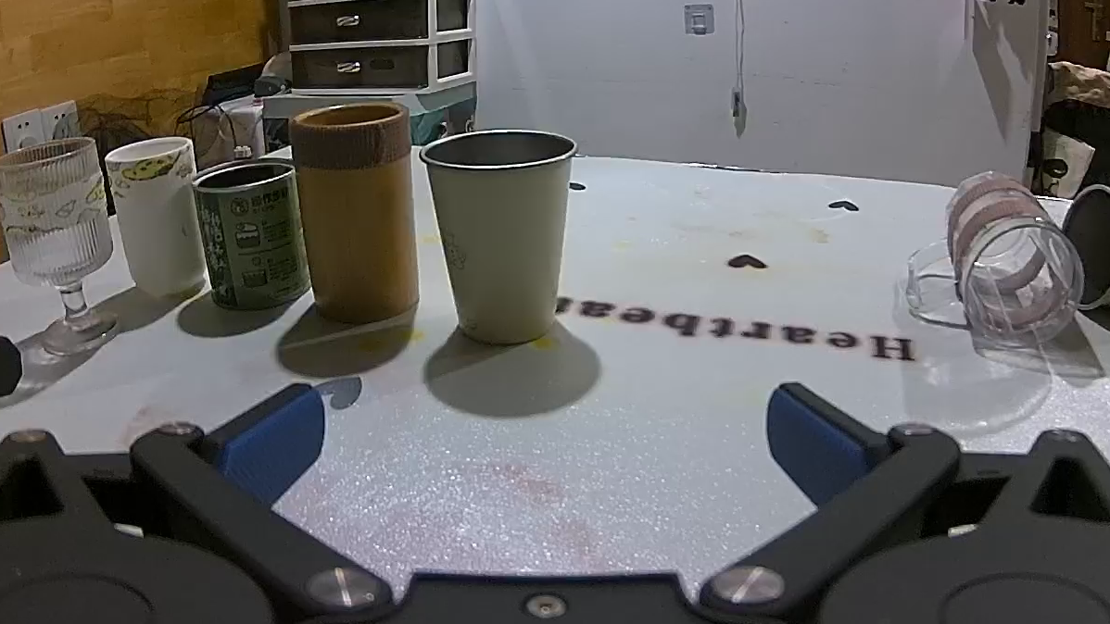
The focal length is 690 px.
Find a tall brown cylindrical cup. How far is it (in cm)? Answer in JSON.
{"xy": [353, 171], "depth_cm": 36.7}
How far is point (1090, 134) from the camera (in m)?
1.041
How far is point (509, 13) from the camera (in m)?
1.356
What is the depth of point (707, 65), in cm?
125.0
